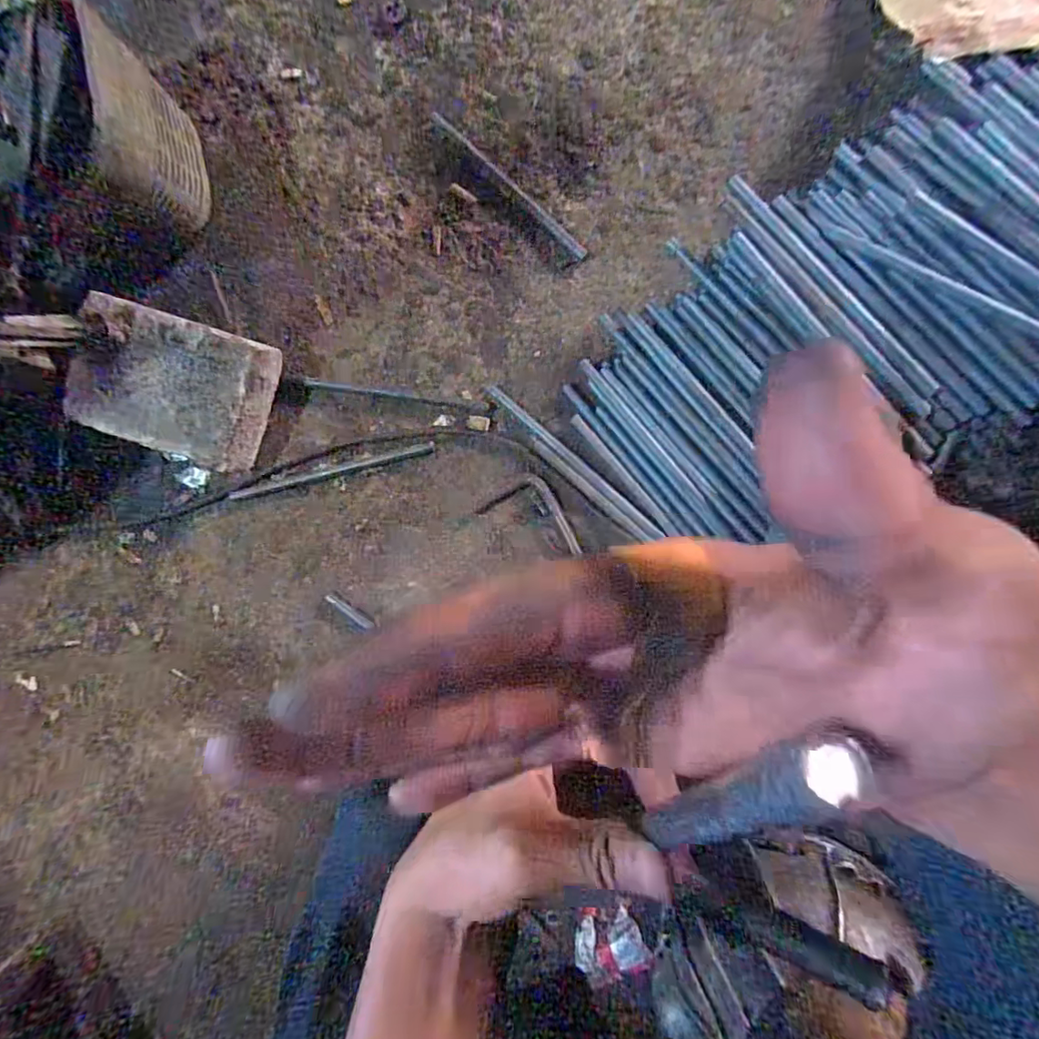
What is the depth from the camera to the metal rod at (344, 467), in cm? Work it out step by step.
Edge pixels: (228, 496), (436, 448)
Actual span across the view ≈ 33.0 cm
Apparent span = √((436 - 228)² + (496 - 448)²) = 213 px
Focal length ≈ 540 px
Distance = focal length · actual span / apparent span = 540 · 33.0 / 213 = 83.7 cm
